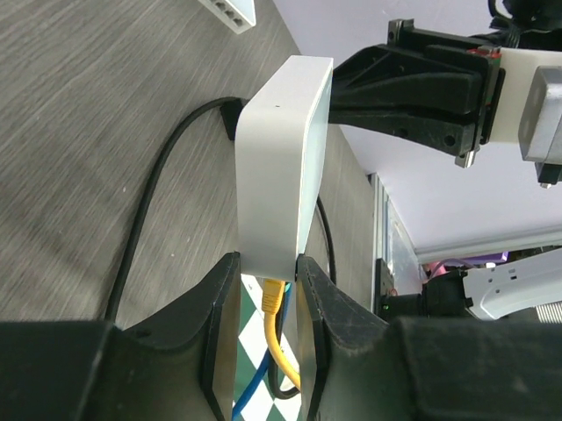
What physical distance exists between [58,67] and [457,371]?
266mm

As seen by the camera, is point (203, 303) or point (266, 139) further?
point (266, 139)

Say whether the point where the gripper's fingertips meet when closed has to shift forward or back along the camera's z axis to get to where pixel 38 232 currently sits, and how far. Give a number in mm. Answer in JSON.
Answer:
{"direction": "forward", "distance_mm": 46}

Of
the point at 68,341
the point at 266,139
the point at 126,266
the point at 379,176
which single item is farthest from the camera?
the point at 379,176

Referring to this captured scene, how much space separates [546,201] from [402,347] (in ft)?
3.100

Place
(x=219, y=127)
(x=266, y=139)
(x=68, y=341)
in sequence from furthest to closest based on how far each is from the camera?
(x=219, y=127)
(x=266, y=139)
(x=68, y=341)

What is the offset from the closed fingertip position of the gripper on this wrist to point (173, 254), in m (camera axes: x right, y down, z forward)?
(-0.072, 0.014, 0.125)

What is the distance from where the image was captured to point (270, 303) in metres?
0.180

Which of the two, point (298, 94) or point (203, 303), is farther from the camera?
point (298, 94)

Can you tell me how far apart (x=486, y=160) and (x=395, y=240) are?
239 mm

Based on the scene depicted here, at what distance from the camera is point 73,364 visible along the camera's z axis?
3.2cm

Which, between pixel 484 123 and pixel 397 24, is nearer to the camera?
pixel 484 123

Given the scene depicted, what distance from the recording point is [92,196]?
8.97 inches

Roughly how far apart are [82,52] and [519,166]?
0.790 meters

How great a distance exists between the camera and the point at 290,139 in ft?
0.383

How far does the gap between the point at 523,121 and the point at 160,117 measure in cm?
24.7

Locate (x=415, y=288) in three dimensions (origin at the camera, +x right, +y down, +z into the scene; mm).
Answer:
(315, 184, 893)

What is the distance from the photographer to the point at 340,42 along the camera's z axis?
610 millimetres

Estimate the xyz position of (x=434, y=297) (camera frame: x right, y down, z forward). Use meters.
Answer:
(0.233, 0.133, 0.580)

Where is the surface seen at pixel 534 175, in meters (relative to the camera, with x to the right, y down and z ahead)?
(0.507, -0.070, 0.766)

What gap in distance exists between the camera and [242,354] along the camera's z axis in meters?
0.314

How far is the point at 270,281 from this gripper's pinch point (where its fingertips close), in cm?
2.4

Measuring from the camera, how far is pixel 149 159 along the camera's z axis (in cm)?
27.4

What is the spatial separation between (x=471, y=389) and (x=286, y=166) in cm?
9.6

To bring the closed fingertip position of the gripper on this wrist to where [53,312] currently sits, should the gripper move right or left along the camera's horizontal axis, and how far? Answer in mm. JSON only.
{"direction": "left", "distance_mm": 112}

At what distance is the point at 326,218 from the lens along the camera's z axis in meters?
0.521

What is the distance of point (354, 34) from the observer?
60.0 centimetres
